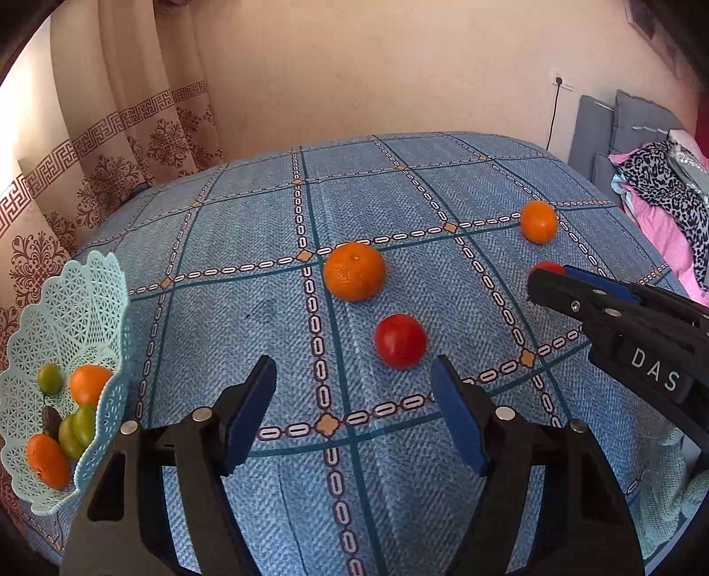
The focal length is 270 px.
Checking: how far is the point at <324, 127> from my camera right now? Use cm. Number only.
89.4
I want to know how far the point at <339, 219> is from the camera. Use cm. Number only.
23.6
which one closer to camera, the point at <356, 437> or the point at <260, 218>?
point at <356, 437>
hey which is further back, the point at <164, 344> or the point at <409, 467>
point at <164, 344>
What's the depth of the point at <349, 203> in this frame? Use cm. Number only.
25.3
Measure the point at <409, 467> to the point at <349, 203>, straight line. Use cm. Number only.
22.3
